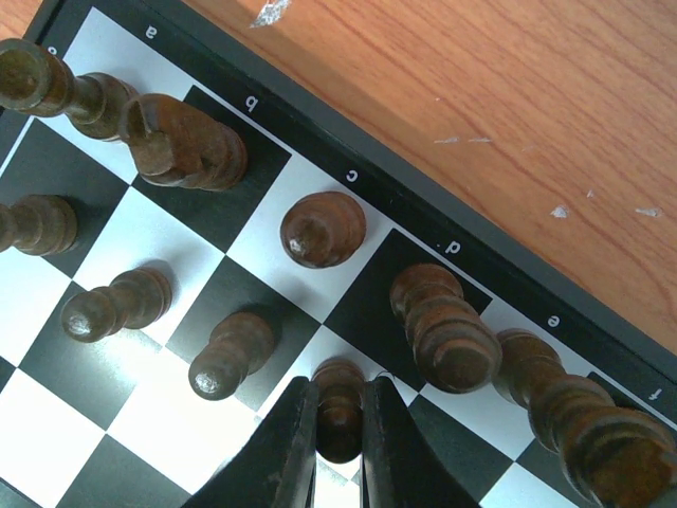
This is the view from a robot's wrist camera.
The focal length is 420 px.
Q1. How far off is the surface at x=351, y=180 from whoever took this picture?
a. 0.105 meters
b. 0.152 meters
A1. a

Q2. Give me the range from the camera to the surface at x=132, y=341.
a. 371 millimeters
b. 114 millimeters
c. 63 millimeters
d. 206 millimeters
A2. b

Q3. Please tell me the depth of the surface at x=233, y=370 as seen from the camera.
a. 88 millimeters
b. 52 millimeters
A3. a

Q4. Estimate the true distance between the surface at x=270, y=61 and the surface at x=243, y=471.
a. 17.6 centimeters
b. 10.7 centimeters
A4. b

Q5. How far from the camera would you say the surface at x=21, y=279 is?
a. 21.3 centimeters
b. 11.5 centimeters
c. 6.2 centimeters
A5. b

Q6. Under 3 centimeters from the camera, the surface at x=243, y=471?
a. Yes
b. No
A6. b

